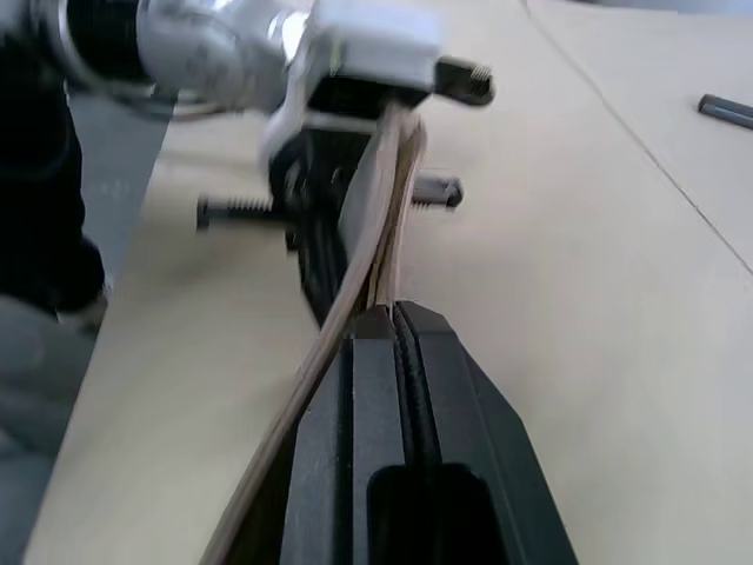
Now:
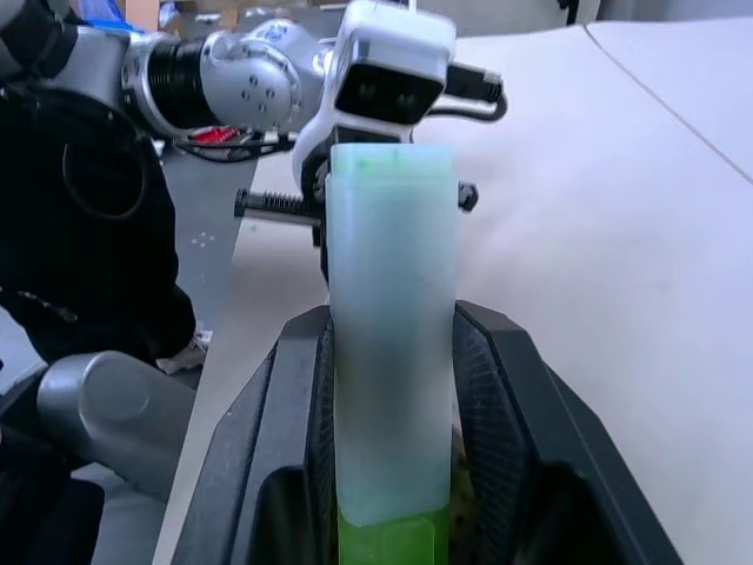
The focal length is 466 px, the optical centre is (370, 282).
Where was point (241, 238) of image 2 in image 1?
[159, 181]
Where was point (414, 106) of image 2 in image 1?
moved
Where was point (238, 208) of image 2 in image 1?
moved
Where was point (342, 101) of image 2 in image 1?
moved
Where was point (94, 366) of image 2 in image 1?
out of view
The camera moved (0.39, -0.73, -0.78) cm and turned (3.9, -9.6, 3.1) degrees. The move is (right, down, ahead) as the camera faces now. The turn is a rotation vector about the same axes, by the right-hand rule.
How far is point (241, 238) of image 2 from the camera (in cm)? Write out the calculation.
In image 1: (159, 181)
Lens distortion: small
With the camera's turn undone = (159, 181) rotated by (-3.9, 9.6, -3.1) degrees = (245, 227)
Parallax in y = 227 - 238 = -11 px
Pixels from centre = 227 - 282 = -55 px
Depth = (focal length × move down - pixels from centre × move ahead) / parallax = (466 × (-0.73) - (-55) × (-0.78)) / (-11) = (-340.18 - 42.9) / (-11) = -383.08 / (-11) = 34.8 cm
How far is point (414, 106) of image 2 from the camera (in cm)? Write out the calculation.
In image 1: it moved, so can't triangulate
Estimated depth ≈ 20.3 cm
